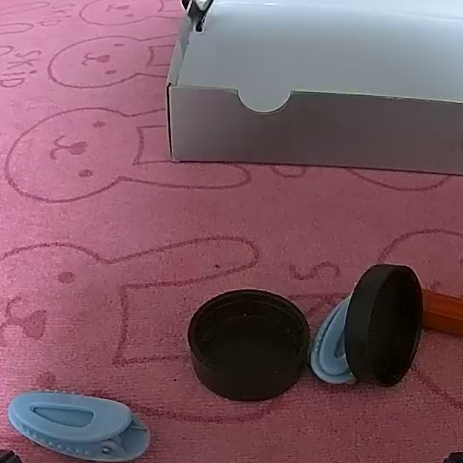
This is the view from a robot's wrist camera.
Is the blue clip at a smaller or larger distance from the camera than the empty grey box seen at (452, 145)? Pick closer or farther.
A. closer B. farther
=> A. closer
Horizontal direction for moving the open black cap seen at (247, 357) to the blue clip? (left/right)
A. right B. left
=> B. left
Please say whether the open black cap seen at (247, 357) is narrow enough for gripper fingers that open to 2 cm.
A. Yes B. No
=> B. No
